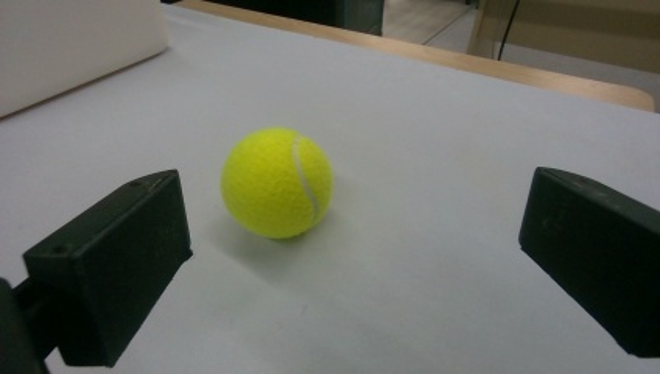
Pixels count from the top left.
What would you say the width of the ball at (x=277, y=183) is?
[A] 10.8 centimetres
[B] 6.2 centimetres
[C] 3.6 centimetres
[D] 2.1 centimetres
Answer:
[B] 6.2 centimetres
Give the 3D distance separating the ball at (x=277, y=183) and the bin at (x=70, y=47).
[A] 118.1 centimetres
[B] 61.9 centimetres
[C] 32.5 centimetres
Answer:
[C] 32.5 centimetres
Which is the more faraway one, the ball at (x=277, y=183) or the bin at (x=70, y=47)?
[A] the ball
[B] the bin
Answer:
[B] the bin
